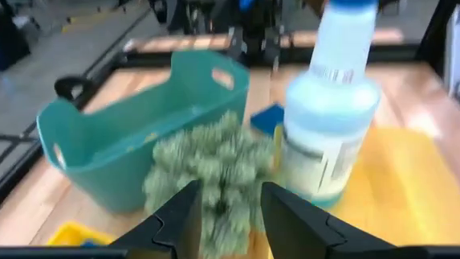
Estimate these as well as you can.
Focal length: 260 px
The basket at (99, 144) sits 40 centimetres from the gripper's fingertips.
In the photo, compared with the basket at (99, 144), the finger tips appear lower.
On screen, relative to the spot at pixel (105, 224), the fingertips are higher.
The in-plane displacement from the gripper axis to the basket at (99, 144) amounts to 20 centimetres left and 9 centimetres down.
